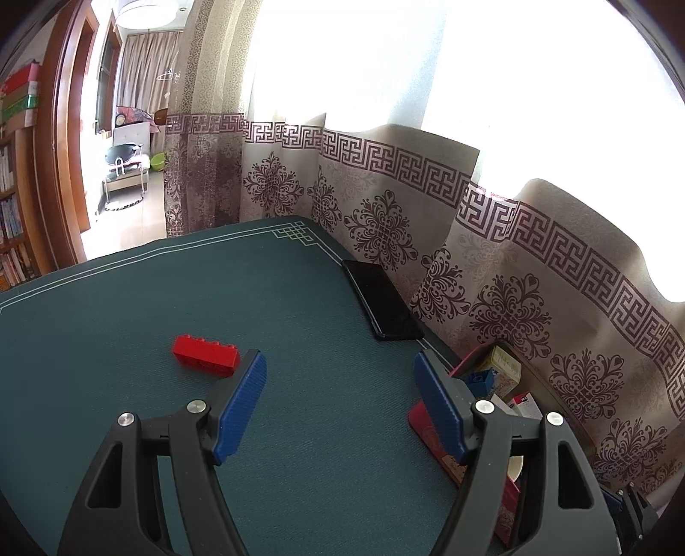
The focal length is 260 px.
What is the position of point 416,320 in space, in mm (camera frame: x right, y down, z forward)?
(115, 51, 375)

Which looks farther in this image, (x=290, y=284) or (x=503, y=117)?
(x=290, y=284)

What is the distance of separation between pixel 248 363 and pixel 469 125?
34.0cm

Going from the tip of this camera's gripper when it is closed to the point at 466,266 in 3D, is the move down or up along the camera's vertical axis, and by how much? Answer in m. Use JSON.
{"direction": "up", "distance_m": 0.056}

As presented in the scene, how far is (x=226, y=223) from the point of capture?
62.0cm

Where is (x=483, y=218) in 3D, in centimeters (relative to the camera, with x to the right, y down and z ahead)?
(14.6, -6.8, 23.1)

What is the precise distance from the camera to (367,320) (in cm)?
34.0

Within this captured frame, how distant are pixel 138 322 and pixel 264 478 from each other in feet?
0.753

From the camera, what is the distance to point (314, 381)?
0.255 meters

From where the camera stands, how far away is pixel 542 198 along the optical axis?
0.212m

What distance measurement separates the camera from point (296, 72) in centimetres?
38.3

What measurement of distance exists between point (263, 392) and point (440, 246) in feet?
0.954

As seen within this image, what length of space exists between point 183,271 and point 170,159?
352 mm

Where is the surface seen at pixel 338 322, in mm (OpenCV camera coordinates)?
(0, 46, 327)

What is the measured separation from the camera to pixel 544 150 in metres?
0.190

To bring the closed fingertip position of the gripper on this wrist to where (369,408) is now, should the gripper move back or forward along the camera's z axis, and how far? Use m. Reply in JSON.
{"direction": "forward", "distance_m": 0.112}

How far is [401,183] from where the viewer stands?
359 mm

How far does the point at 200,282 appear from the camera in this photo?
1.079 ft

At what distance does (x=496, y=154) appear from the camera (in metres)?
0.199

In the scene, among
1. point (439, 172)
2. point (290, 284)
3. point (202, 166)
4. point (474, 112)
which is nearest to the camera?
point (474, 112)

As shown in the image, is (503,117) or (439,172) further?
(439,172)

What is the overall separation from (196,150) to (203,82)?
16.0cm

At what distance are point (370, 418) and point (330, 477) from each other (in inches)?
2.86

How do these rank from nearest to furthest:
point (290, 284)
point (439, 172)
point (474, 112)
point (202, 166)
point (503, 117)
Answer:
point (503, 117)
point (474, 112)
point (439, 172)
point (290, 284)
point (202, 166)

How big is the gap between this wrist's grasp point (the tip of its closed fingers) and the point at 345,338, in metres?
0.181

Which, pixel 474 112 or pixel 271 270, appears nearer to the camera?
pixel 474 112

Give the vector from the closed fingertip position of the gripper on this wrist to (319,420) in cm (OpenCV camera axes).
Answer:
(-1.8, 9.1, 9.3)
